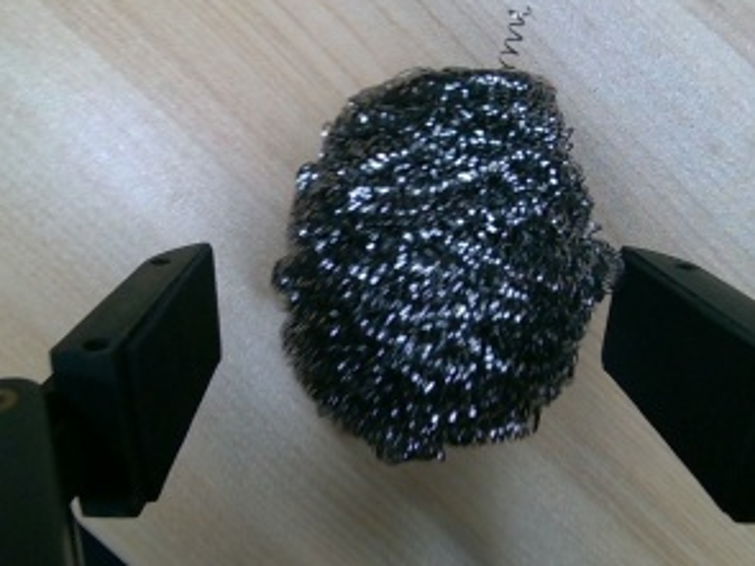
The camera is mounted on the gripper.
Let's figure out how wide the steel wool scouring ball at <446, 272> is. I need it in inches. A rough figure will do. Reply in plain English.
The steel wool scouring ball at <446, 272> measures 2 in across.
